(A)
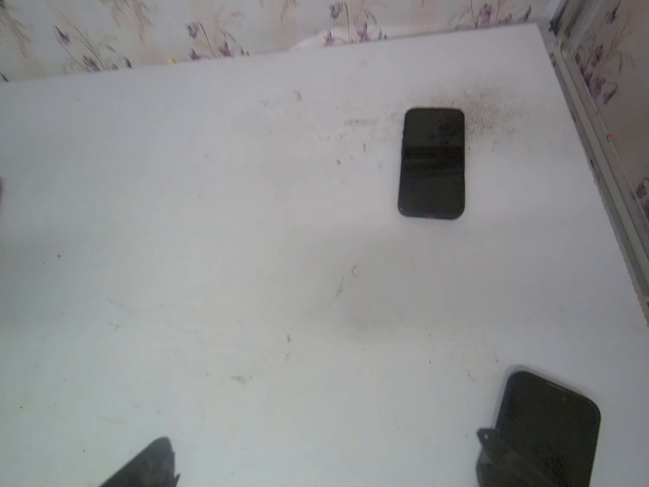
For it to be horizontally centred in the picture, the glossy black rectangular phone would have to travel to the left.
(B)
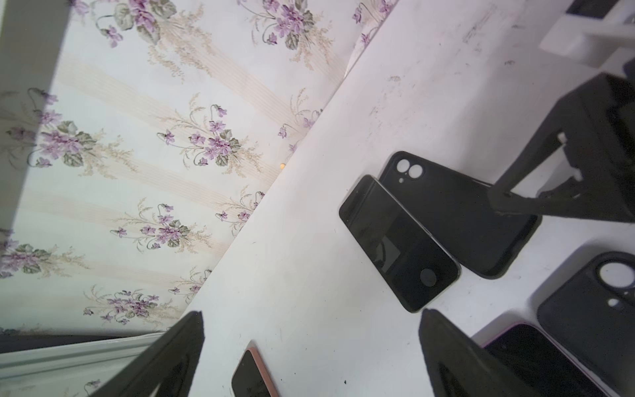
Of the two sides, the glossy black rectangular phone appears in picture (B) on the right.
